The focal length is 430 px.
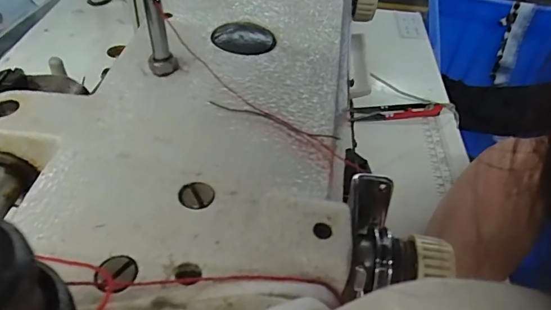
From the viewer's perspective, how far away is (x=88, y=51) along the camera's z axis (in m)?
0.54

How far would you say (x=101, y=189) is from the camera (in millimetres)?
93

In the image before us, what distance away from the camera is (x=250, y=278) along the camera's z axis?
78mm

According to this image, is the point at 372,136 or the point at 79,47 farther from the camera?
the point at 79,47

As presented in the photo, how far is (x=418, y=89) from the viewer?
69.8 centimetres

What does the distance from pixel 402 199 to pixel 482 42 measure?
2.126 feet

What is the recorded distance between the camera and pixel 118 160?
0.324 feet

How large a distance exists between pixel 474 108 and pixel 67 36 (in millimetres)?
773

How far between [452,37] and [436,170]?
559mm

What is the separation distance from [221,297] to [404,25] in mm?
637

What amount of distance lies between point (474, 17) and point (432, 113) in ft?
1.74

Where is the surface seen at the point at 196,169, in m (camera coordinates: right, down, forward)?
(-0.018, 0.003, 0.096)

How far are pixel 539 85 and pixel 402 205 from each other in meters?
0.70

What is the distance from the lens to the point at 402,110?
47.4cm

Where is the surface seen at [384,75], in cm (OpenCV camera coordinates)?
(16.9, -12.3, 66.0)

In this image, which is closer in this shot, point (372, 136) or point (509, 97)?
point (372, 136)

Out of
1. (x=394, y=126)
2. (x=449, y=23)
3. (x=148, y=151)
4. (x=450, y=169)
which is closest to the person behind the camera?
(x=148, y=151)

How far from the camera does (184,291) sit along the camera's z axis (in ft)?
0.24

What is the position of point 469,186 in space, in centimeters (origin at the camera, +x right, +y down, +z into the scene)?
(14.7, 2.4, 32.3)

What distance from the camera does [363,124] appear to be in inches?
18.06

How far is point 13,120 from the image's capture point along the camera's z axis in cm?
11.2

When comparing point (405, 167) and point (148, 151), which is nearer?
point (148, 151)

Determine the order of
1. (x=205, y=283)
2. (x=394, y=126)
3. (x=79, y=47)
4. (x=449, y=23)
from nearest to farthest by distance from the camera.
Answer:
(x=205, y=283)
(x=394, y=126)
(x=79, y=47)
(x=449, y=23)
